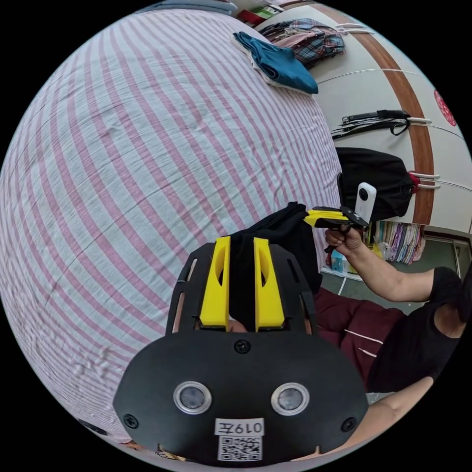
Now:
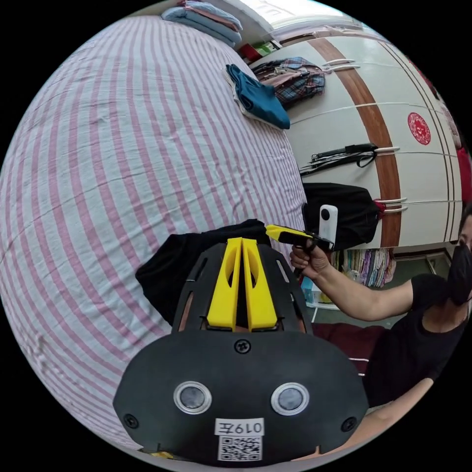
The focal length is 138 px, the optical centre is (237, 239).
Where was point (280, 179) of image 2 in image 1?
[315, 151]
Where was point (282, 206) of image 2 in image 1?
[320, 182]
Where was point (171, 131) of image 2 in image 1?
[197, 120]
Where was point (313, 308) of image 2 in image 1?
[342, 278]
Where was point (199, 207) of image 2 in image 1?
[242, 201]
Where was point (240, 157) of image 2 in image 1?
[274, 135]
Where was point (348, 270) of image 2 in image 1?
[379, 242]
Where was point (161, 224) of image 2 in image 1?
[209, 226]
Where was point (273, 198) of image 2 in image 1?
[310, 175]
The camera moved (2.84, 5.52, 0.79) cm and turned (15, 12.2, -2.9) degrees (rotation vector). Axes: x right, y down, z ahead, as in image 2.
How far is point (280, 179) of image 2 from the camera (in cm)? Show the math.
In image 1: (315, 151)
Lens distortion: too large to triangulate
Depth by eye: about 51.0 cm
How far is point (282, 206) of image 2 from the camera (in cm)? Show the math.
In image 1: (320, 182)
Lens distortion: too large to triangulate
Depth by eye: about 50.3 cm
